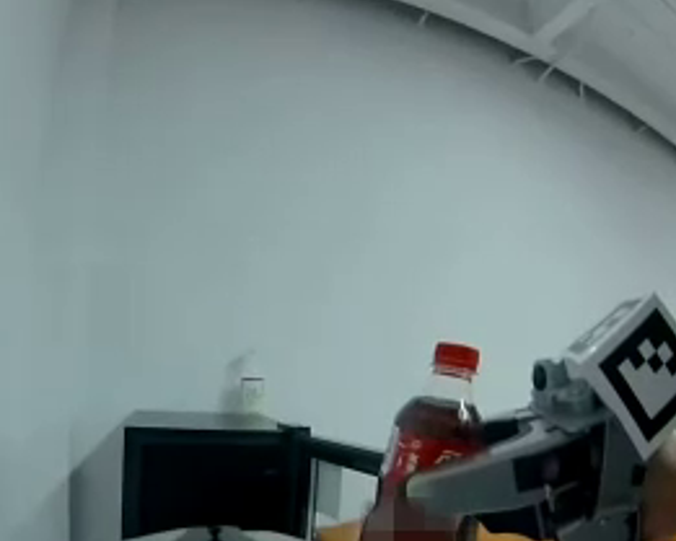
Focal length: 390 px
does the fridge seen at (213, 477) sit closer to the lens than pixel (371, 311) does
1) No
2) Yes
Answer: 2)
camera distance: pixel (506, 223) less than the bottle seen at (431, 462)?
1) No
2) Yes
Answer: 1)
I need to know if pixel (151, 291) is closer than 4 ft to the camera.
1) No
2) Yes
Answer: 2)
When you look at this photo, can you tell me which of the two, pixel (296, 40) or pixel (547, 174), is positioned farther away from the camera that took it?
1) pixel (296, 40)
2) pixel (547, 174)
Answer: 2)
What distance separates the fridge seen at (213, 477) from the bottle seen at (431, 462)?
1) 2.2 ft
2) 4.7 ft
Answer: 1)
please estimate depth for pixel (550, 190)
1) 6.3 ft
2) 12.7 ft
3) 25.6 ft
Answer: 1)
